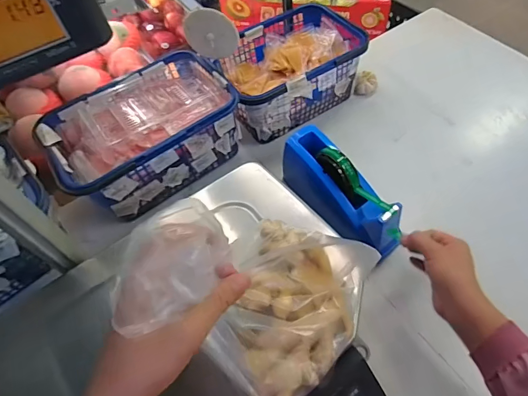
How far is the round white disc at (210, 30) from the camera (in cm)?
60.8
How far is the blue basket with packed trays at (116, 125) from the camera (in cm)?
63.0
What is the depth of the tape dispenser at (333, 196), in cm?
58.8
